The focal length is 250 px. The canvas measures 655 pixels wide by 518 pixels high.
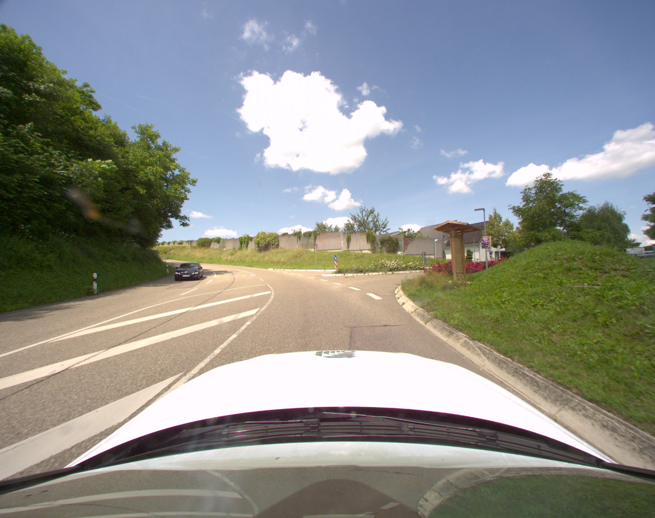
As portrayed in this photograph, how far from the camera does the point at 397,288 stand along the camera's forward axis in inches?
419

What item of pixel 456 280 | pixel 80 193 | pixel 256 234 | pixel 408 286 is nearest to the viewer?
pixel 456 280

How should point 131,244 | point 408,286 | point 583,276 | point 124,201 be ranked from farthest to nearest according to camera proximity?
point 131,244 > point 124,201 > point 408,286 > point 583,276

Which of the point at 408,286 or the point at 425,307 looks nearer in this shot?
the point at 425,307

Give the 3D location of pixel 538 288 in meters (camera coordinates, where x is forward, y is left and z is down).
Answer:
(5.69, -4.80, 0.72)

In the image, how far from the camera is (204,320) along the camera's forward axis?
637 cm

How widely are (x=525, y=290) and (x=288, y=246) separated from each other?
4562 cm

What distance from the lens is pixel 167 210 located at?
2614cm

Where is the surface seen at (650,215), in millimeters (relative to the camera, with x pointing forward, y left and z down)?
(12705, -16495, -2140)

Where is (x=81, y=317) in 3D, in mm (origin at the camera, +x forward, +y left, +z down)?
(7318, 7473, 1764)

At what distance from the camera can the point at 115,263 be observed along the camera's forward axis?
17.6 metres

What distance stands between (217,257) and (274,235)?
24.0m

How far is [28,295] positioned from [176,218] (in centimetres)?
1858

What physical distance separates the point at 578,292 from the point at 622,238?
76.9 metres

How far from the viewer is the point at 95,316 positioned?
7525 mm

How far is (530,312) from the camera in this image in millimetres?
4871

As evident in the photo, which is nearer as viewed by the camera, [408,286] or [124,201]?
[408,286]

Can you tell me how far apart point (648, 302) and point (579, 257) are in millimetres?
3319

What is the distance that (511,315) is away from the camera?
4.86m

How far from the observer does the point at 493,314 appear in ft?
16.4

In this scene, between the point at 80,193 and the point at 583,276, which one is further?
the point at 80,193

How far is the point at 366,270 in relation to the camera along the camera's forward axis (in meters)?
22.4

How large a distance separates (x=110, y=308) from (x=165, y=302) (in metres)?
1.64
